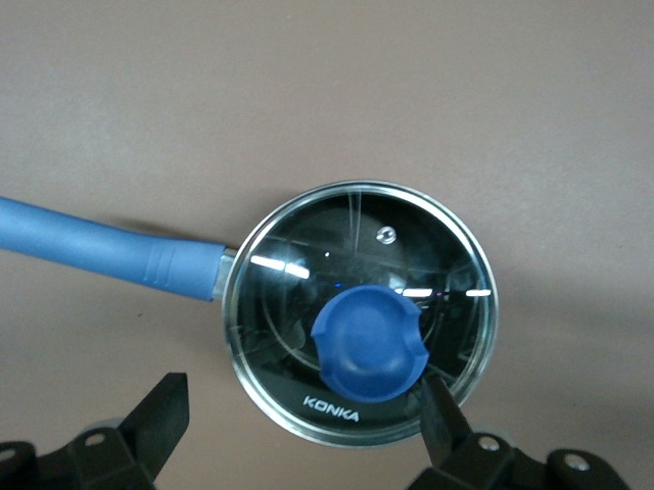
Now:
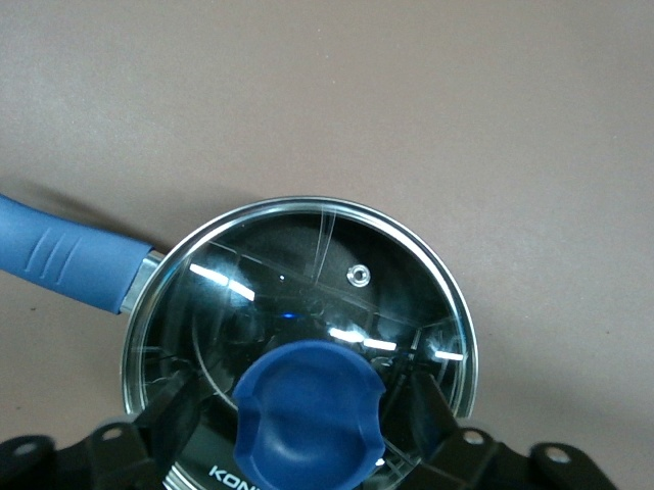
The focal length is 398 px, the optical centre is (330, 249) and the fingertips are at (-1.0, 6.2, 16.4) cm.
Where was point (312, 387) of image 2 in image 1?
[367, 318]
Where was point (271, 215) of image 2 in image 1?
[308, 204]
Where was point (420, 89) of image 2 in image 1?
[410, 70]
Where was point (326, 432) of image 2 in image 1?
[383, 349]
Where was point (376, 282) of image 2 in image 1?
[402, 239]
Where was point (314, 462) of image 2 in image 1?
[378, 373]
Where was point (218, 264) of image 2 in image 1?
[274, 253]
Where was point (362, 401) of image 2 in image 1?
[405, 323]
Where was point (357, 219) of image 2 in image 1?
[378, 193]
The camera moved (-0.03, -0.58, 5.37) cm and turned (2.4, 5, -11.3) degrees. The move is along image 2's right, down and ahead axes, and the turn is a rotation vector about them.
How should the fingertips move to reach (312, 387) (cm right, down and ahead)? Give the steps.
Same point in image 1: (367, 318)
Lens distortion: small
With the camera's turn undone = (367, 318) rotated by (-2.4, -5, 11.3) degrees = (317, 338)
Parallax in y = 338 − 387 = -49 px
Pixels from centre = 338 − 249 = 89 px
Depth = (focal length × move down − pixels from centre × move ahead) / parallax = (398 × (-0.58) − 89 × 5.37) / (-49) = (-230.84 − 477.93) / (-49) = -708.77 / (-49) = 14.5 cm
Right of the camera = (x − centre x) × depth / focal length = (312 − 330) × 14.5 / 398 = -0.7 cm
Down from the camera = (y − centre y) × depth / focal length = (387 − 249) × 14.5 / 398 = 5.0 cm
From the fingertips = (right, down, depth) − fingertips = (-0.7, 5.0, 14.5) − (-1.0, 6.2, 16.4) = (0.3, -1.2, -1.9) cm
Between the fingers? maybe
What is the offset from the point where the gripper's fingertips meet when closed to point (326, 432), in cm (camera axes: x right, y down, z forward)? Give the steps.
Same point in image 1: (383, 349)
Lens distortion: small
With the camera's turn undone = (383, 349) rotated by (-2.4, -5, 11.3) degrees = (326, 371)
Parallax in y = 371 − 432 = -61 px
Pixels from centre = 371 − 249 = 122 px
Depth = (focal length × move down − pixels from centre × move ahead) / parallax = (398 × (-0.58) − 122 × 5.37) / (-61) = (-230.84 − 655.14) / (-61) = -885.98 / (-61) = 14.5 cm
Right of the camera = (x − centre x) × depth / focal length = (326 − 330) × 14.5 / 398 = -0.1 cm
Down from the camera = (y − centre y) × depth / focal length = (432 − 249) × 14.5 / 398 = 6.7 cm
From the fingertips = (right, down, depth) − fingertips = (-0.1, 6.7, 14.5) − (-1.0, 6.2, 16.4) = (0.9, 0.5, -1.9) cm
Between the fingers? yes
